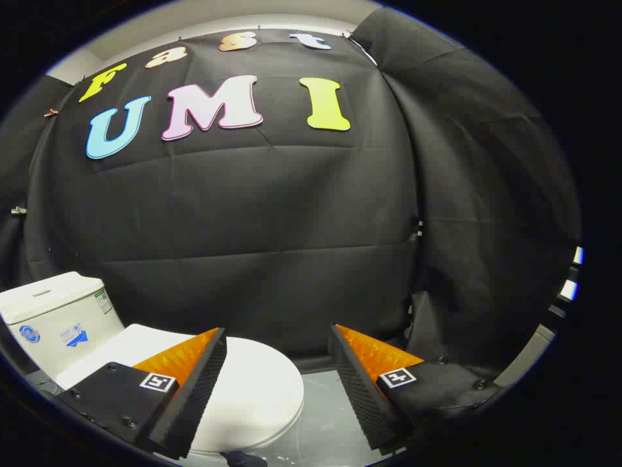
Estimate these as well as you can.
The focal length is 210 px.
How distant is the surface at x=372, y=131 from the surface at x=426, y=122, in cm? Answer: 24.5 centimetres.
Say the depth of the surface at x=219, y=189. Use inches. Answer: 23.7 inches.
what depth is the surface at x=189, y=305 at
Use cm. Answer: 58.7 centimetres.
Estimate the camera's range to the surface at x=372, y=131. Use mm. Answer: 713 millimetres.
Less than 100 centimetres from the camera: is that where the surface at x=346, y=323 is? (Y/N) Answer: Y.
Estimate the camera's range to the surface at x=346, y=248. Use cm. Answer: 71.3 centimetres.
